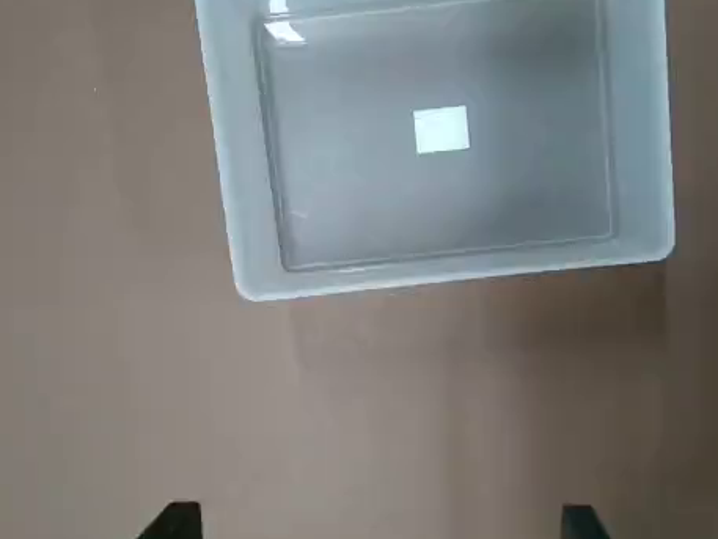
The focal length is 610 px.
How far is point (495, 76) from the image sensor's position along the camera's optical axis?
0.531 meters

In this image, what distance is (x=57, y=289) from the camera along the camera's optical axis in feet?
1.923

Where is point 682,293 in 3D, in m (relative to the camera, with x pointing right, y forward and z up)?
(0.290, 0.521, -0.021)

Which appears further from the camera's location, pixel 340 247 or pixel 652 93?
pixel 340 247

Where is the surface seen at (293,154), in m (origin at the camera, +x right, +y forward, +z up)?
(-0.057, 0.556, 0.100)

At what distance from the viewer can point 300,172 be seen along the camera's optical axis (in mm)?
556

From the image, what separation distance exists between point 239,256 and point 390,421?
214mm

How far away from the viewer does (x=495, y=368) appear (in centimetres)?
54.5

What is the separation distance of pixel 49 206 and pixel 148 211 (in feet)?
0.297

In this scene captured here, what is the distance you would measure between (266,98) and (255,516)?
1.271 feet

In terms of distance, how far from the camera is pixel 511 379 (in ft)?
1.785

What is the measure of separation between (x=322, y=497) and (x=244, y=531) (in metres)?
0.085

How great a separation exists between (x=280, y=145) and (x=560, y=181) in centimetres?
24.9

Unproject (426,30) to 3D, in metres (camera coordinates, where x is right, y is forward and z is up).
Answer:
(0.059, 0.534, 0.204)

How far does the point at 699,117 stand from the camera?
51.1 cm

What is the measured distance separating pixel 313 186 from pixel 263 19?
14.4 centimetres

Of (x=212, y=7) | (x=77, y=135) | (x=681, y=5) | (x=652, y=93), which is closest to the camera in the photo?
(x=652, y=93)

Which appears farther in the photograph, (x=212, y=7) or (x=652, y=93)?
(x=212, y=7)

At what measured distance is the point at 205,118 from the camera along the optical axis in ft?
1.838

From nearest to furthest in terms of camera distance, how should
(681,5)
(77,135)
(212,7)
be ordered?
1. (212,7)
2. (681,5)
3. (77,135)

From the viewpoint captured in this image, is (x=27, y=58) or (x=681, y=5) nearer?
(x=681, y=5)

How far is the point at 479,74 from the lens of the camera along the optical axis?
53.2 cm

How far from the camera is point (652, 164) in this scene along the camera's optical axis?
44.2 cm
